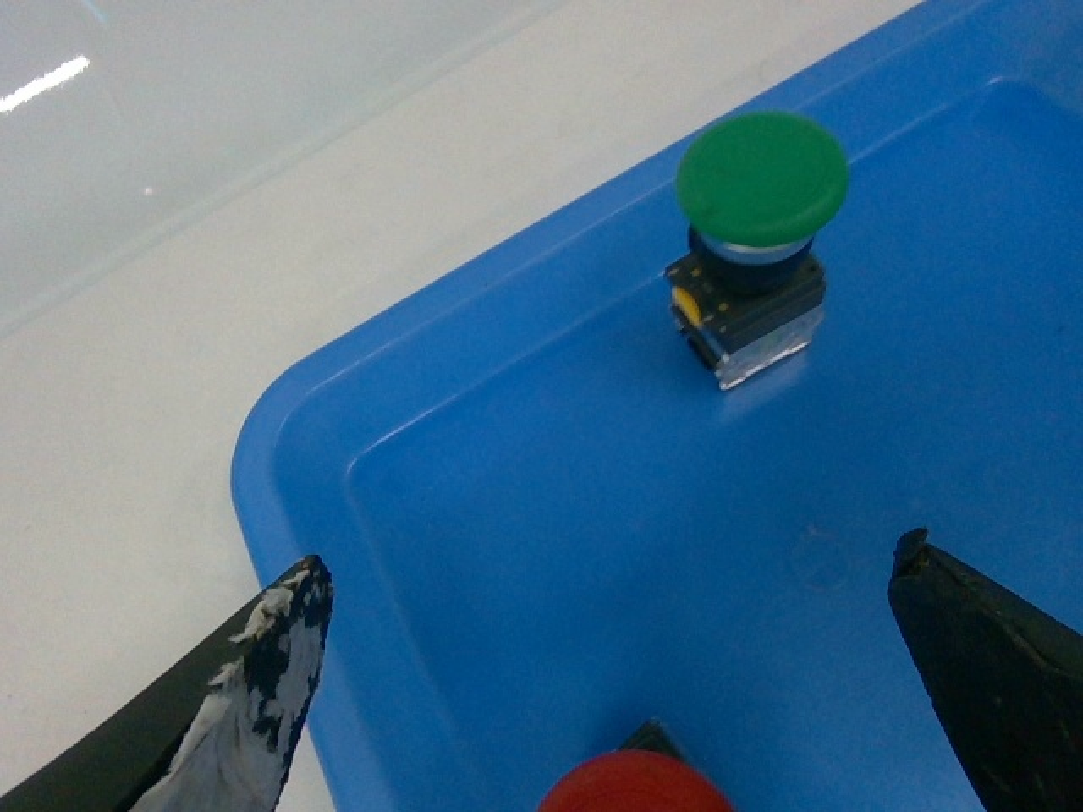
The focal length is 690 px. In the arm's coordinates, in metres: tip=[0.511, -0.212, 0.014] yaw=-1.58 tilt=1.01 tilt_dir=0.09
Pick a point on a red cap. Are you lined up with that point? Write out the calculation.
Red cap: pixel (635, 784)
Where the gripper would land if it went straight down: (655, 666)
Gap right in the image ≈ -0.001 m
Gap up in the image ≈ -0.028 m
Image right, in the arm's axes = (cos(yaw), sin(yaw)) = (cos(-1.58), sin(-1.58)) = (-0.009, -1.000)
Image up, in the arm's axes = (-sin(yaw), cos(yaw)) = (1.000, -0.009)
Move = gap right × image right + gap up × image up = -0.001 × (-0.009, -1.000) + (-0.028) × (1.000, -0.009) = (-0.028, 0.001) m
Target = tip + move = (0.511, -0.212) + (-0.028, 0.001) = (0.483, -0.211) m
Length of the move = √((-0.028)² + 0.001²) = 0.028 m
Lined up (within 0.02 m)? 0.028 ≥ 0.02, so no
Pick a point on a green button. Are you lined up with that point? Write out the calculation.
Green button: pixel (762, 178)
Where the gripper would land if it went straight down: (655, 666)
Gap right in the image ≈ 0.036 m
Gap up in the image ≈ 0.092 m
Image right, in the arm's axes = (cos(yaw), sin(yaw)) = (cos(-1.58), sin(-1.58)) = (-0.009, -1.000)
Image up, in the arm's axes = (-sin(yaw), cos(yaw)) = (1.000, -0.009)
Move = gap right × image right + gap up × image up = 0.036 × (-0.009, -1.000) + 0.092 × (1.000, -0.009) = (0.092, -0.037) m
Target = tip + move = (0.511, -0.212) + (0.092, -0.037) = (0.603, -0.249) m
Length of the move = √(0.092² + (-0.037)²) = 0.099 m
Lined up (within 0.02 m)? 0.099 ≥ 0.02, so no
